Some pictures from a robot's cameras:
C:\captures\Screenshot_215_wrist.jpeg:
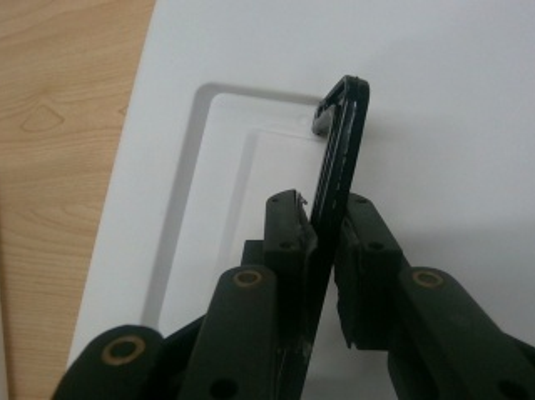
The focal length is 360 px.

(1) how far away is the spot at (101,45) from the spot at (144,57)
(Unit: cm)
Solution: ~5.7 centimeters
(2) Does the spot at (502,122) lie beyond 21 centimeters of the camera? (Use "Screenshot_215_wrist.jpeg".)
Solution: Nope
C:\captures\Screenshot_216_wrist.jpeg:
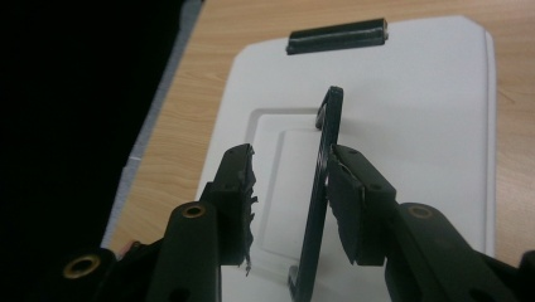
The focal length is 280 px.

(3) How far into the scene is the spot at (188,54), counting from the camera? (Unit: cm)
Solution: ~49.6 centimeters
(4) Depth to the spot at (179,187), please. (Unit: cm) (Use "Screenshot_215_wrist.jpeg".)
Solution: ~15.5 centimeters
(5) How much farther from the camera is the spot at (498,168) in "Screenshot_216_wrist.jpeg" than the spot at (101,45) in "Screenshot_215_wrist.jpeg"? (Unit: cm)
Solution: 3.9 centimeters
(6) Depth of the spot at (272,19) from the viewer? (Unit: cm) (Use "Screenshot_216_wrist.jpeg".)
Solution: ~42.4 centimeters
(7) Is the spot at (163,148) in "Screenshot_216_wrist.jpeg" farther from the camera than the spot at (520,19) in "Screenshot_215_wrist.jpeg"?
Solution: Yep
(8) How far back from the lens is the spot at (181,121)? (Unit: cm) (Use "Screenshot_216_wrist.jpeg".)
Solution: ~45.4 centimeters
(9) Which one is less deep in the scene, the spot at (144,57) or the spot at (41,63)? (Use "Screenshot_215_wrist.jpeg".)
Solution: The spot at (144,57)
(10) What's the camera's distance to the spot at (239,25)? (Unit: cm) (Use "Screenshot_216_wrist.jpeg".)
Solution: ~45.6 centimeters
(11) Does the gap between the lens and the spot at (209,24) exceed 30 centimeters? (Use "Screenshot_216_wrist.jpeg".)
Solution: Yep
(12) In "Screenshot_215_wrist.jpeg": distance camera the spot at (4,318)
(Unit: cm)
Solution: ~21.3 centimeters
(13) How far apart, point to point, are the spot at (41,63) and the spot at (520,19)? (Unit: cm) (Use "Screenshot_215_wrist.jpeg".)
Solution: ~24.1 centimeters
